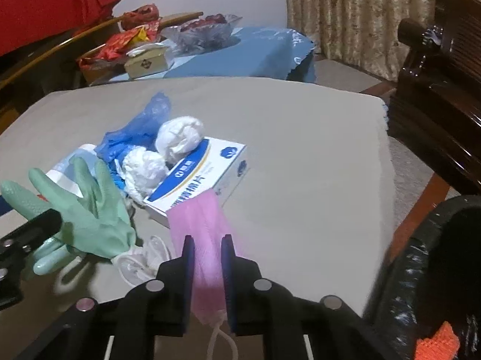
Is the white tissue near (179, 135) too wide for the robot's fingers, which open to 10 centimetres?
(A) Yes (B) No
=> (B)
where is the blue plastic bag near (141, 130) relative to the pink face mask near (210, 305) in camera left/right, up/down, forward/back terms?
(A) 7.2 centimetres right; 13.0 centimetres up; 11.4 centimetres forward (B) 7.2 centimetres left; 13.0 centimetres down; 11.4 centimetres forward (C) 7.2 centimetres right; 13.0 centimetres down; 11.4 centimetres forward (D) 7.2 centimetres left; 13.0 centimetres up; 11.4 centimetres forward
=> (D)
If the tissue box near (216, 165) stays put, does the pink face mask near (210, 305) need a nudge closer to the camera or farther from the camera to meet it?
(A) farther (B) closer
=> (A)
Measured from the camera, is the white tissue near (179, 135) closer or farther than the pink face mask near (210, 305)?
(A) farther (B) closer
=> (A)
